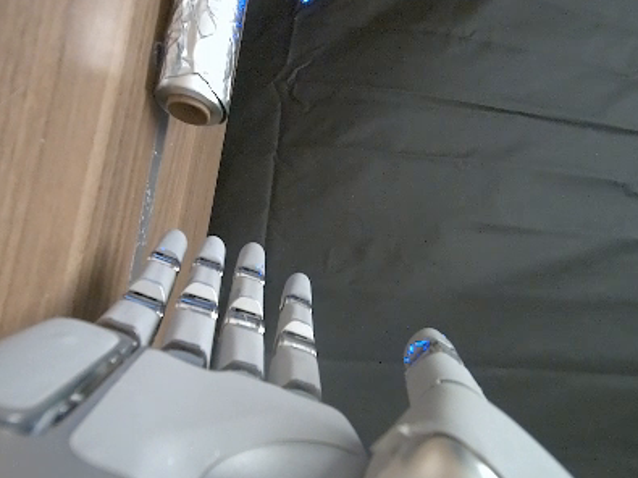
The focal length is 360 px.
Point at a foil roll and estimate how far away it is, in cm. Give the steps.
Pixel: (209, 15)
Edge pixels: (164, 47), (236, 59)
Span in the image = √((236 - 164)² + (59 - 47)²) = 73 px
True span ≈ 4.5 cm
Distance = focal length × true span / span in the image = 360 × 4.5 / 73 = 22.2 cm
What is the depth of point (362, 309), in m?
0.519
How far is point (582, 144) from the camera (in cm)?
56.8
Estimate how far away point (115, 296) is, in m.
0.219
